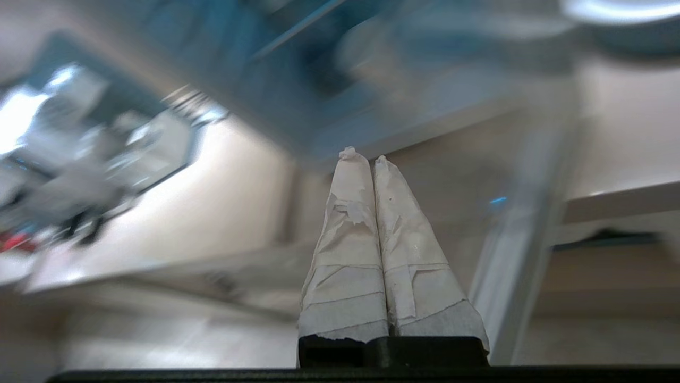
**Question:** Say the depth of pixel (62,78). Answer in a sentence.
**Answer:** Seen from the camera, pixel (62,78) lies at a depth of 86.7 centimeters.

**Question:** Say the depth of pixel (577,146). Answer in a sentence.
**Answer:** Seen from the camera, pixel (577,146) lies at a depth of 36.4 centimeters.

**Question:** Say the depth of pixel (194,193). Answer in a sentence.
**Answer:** Seen from the camera, pixel (194,193) lies at a depth of 92.5 centimeters.

